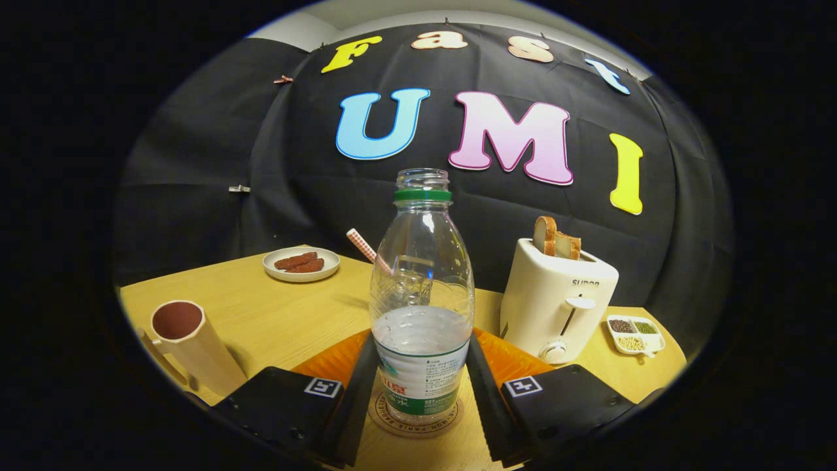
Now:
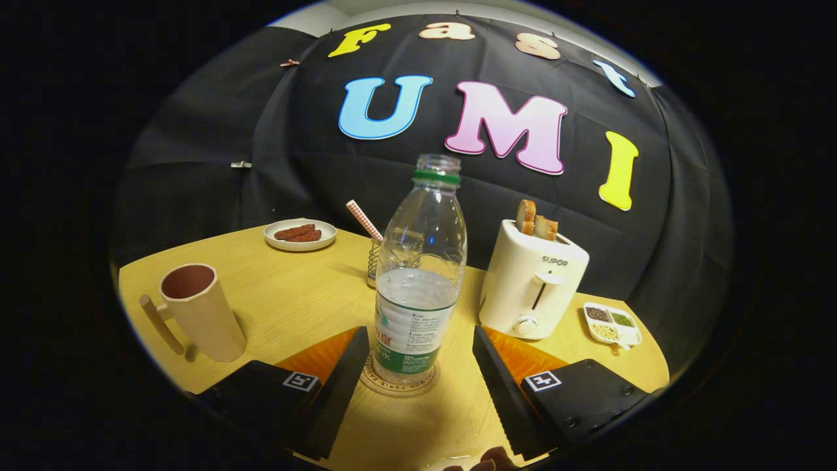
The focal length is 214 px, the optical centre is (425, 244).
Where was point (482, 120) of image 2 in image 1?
[486, 132]
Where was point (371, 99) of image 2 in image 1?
[368, 116]
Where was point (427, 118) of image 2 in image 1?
[428, 134]
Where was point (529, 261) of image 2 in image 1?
[558, 286]
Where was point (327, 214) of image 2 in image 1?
[330, 240]
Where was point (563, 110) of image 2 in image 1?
[566, 115]
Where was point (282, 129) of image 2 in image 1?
[279, 152]
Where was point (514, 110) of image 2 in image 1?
[516, 119]
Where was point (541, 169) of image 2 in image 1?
[550, 180]
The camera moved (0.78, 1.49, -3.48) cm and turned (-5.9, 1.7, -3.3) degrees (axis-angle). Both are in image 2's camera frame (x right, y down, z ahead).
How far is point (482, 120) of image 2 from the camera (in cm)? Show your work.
In image 1: (486, 132)
Lens distortion: too large to triangulate
Depth by eye ≈ 49.0 cm
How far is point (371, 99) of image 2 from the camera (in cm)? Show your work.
In image 1: (368, 116)
Lens distortion: too large to triangulate
Depth by eye ≈ 54.6 cm
